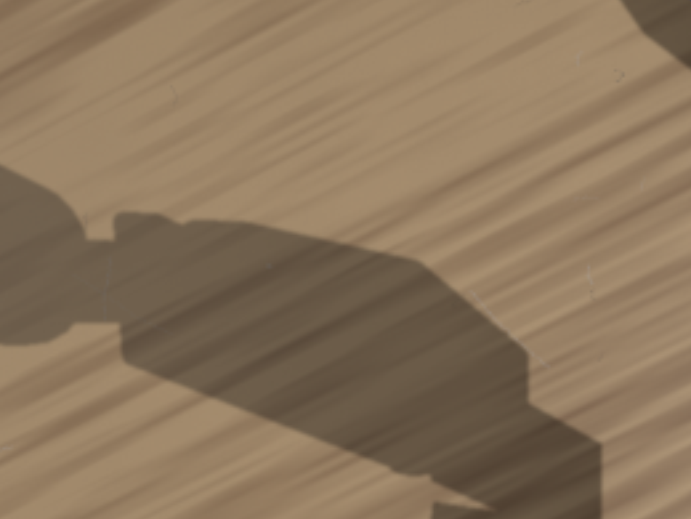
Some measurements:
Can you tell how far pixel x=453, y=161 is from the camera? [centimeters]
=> 19.7
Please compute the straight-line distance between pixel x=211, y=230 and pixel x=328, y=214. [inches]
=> 0.9
